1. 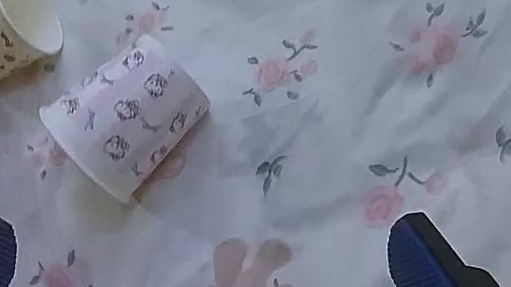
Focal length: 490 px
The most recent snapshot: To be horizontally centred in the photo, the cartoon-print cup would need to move right.
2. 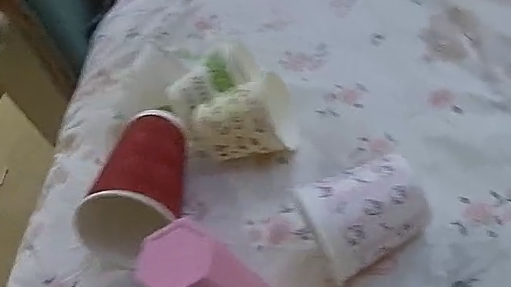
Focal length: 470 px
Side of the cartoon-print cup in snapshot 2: right.
